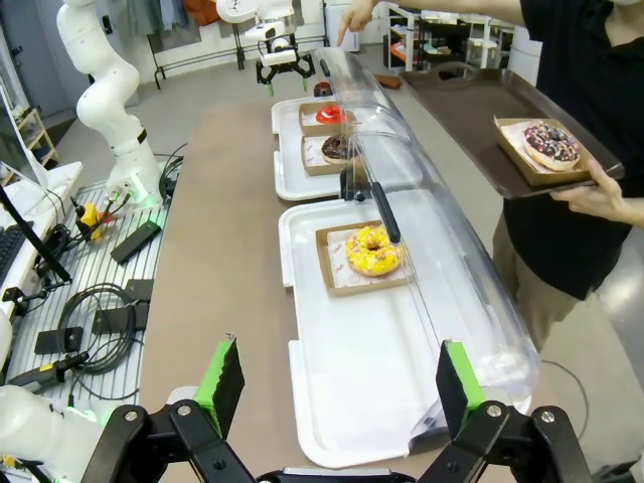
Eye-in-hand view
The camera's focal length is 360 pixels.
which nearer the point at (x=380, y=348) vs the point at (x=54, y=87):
The point at (x=380, y=348)
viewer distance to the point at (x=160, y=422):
0.096 metres
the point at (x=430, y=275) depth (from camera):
0.358 metres
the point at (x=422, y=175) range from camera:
0.495 metres
